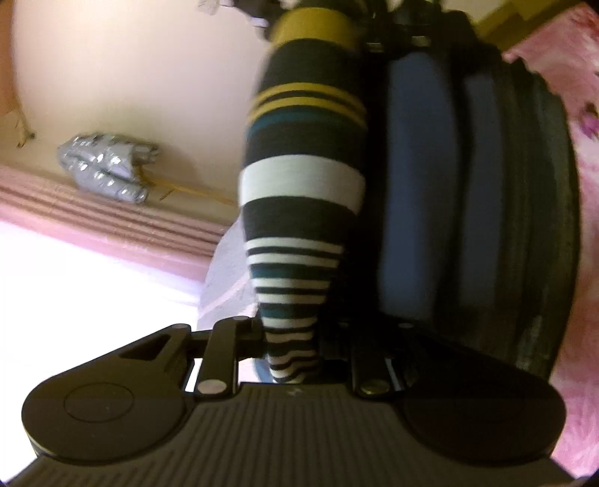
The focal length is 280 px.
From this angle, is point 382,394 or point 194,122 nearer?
point 382,394

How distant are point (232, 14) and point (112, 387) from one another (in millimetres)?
1291

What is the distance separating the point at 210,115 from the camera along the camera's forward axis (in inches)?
53.68

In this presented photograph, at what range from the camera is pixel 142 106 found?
1287mm

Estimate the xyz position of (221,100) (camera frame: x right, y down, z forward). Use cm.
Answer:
(-40.2, -73.1, 127.5)

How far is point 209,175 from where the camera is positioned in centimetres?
181.2

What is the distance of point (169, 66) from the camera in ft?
3.517

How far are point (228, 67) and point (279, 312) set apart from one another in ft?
4.439

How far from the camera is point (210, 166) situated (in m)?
1.734

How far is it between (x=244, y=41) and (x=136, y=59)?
58.6 centimetres

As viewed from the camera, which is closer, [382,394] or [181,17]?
[382,394]

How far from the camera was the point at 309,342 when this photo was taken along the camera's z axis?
0.324 feet

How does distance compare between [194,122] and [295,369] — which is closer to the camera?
[295,369]

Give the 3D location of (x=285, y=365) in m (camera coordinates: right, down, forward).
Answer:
(-0.005, 0.048, 0.099)

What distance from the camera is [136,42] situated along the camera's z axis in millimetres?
915

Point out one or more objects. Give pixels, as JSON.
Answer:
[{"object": "blue panel", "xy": [431, 187]}, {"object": "pink floral bedcover", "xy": [584, 112]}, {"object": "striped sock", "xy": [300, 210]}]

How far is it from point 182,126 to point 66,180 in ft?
4.155

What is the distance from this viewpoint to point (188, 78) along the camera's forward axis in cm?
114.7
